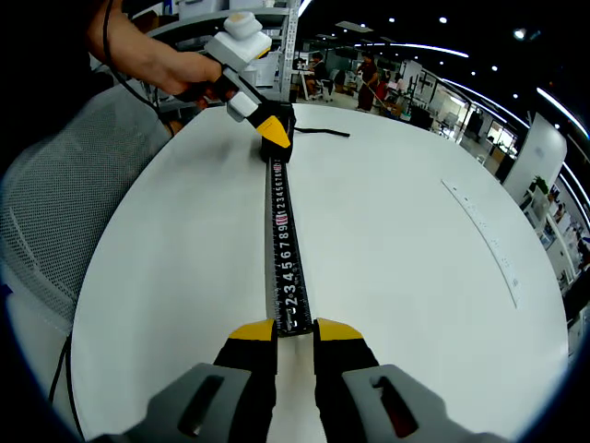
between pixel (453, 288) and pixel (237, 170) which is further from camera
pixel (237, 170)
Guess how far pixel (188, 312) is from the lens. A rough figure will do. Don't use digits.
five inches
What's the z-distance of the blade at (281, 240) from the camera? A rough figure will do. Don't use digits.
six inches
Pixel (241, 289) or pixel (384, 217), which one's closer?
pixel (241, 289)
